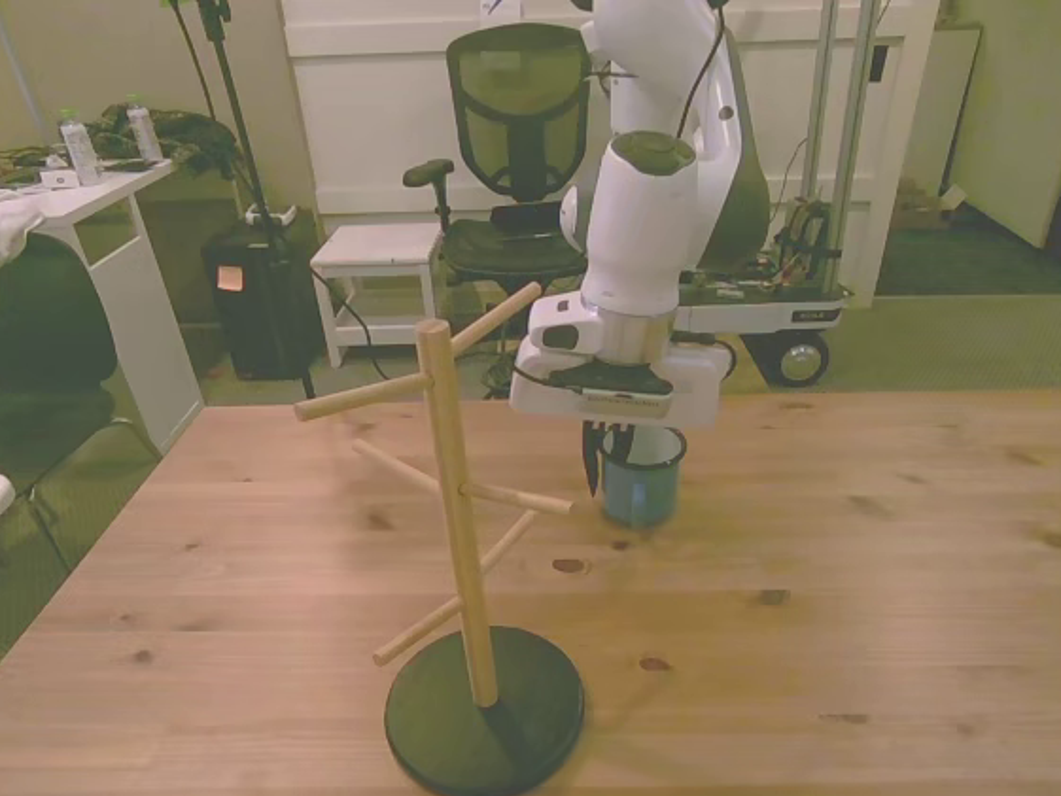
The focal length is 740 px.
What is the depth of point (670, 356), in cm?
67.9
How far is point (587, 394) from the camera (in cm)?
70.2
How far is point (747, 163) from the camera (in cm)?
67.7
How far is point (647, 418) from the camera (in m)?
0.72
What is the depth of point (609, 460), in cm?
75.4
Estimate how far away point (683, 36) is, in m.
0.71
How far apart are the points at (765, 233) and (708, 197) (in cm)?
6.6
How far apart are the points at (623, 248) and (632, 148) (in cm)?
7.5
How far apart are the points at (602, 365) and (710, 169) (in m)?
0.20
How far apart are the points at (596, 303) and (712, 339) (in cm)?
12.0
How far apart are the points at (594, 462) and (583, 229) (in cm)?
23.0
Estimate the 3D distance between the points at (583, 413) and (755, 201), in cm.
24.3
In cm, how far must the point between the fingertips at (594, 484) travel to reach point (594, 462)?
3.9
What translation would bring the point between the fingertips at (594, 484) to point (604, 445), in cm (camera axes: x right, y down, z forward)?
0.6, -4.2, -4.3
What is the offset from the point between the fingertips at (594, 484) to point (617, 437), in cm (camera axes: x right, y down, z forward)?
1.8, -4.9, -4.9
